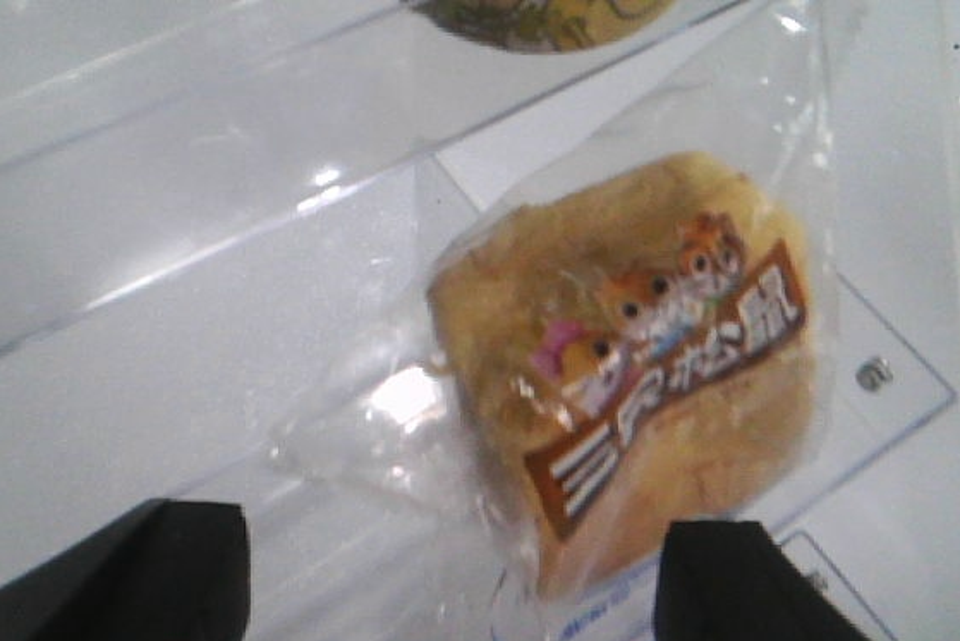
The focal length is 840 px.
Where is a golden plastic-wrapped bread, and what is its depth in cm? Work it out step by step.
Pixel: (624, 330)
Edges: (479, 427), (809, 298)
Apparent span = √((809 − 479)² + (427 − 298)²) = 354 px
Real span ≈ 6.5 cm
Depth = focal length × real span / apparent span = 840 × 6.5 / 354 = 15.4 cm
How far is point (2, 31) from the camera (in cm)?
40.9
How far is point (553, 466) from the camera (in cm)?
14.6
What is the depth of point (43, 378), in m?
0.321
